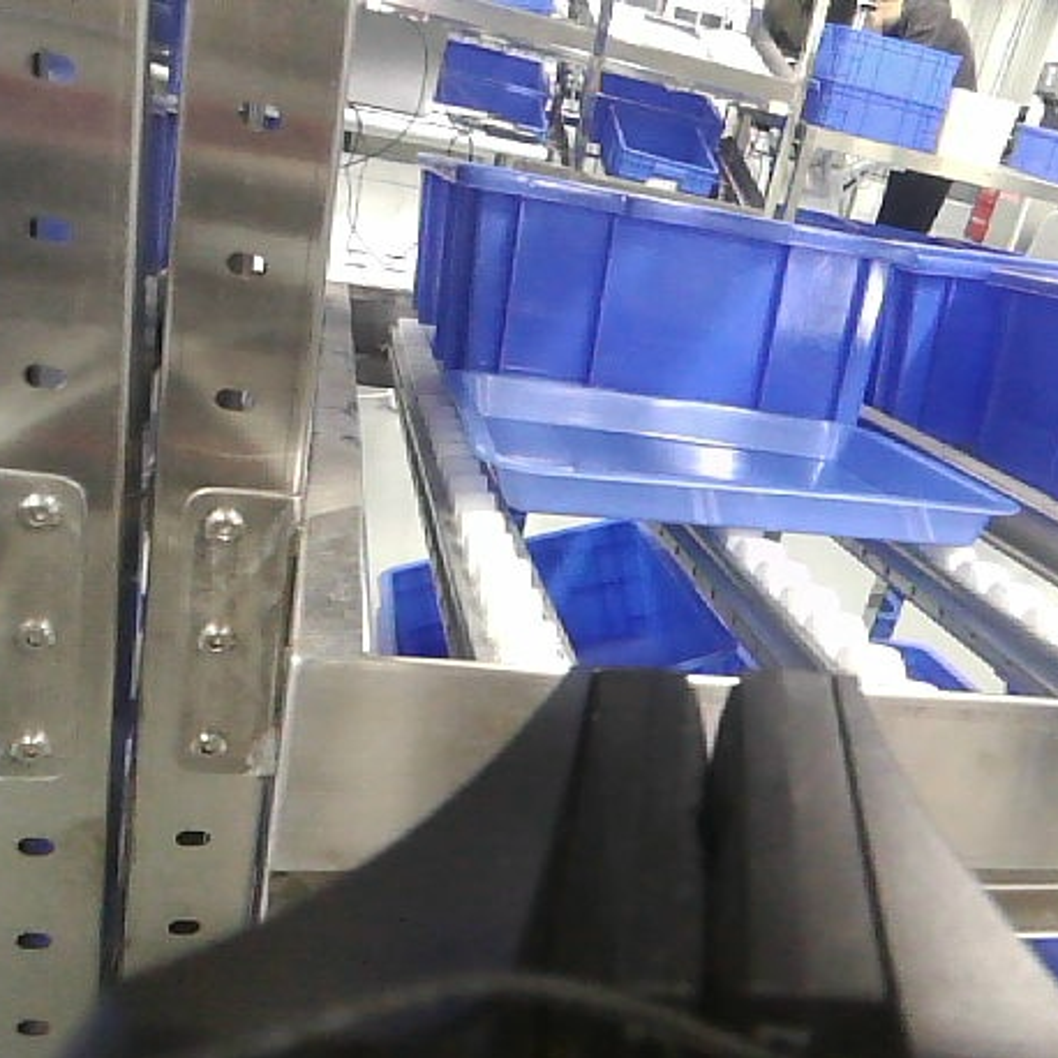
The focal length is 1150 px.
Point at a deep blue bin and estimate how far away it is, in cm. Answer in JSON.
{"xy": [567, 282], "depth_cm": 84.6}
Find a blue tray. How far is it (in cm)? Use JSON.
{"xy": [738, 456], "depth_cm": 85.8}
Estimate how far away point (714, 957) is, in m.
0.072
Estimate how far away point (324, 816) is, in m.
0.401
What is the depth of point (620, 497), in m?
0.632
